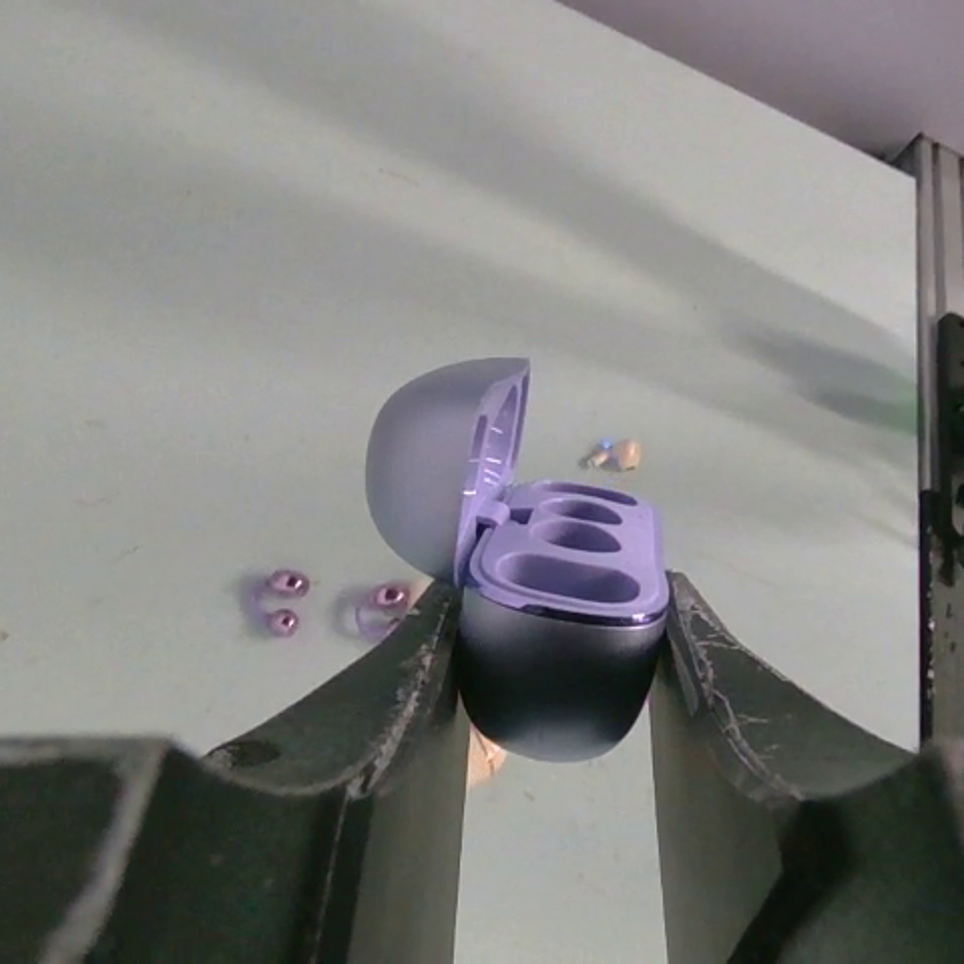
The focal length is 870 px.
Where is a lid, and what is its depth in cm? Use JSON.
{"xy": [444, 430], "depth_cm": 14.7}
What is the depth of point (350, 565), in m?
0.418
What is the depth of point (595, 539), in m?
0.134
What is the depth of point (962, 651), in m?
0.527
